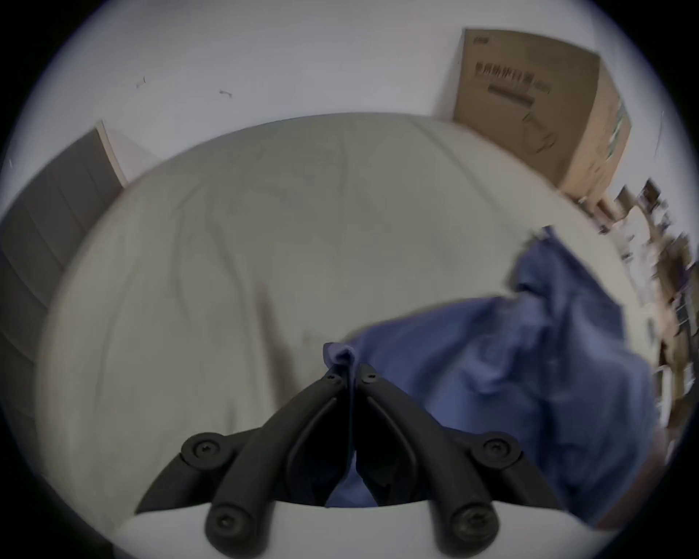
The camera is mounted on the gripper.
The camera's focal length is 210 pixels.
<question>Estimate the distance from the camera to the spot at <502, 189>. I need it in centimetres.</question>
<answer>27.1 cm.</answer>
<question>From where the camera stands, is the spot at <255, 400> or the spot at <304, 294> closer?</question>
<answer>The spot at <255, 400>.</answer>
<question>Which one is closer to the lens, the spot at <454, 122> or the spot at <339, 266>, in this image?</question>
<answer>The spot at <339, 266>.</answer>
<question>how far is it the spot at <355, 141> to the spot at <255, 400>
I need it in centimetres.</question>
<answer>47.3 cm.</answer>
<question>How far away from the viewer does the spot at <355, 141> sit, in centimetres?</question>
<answer>38.4 cm.</answer>
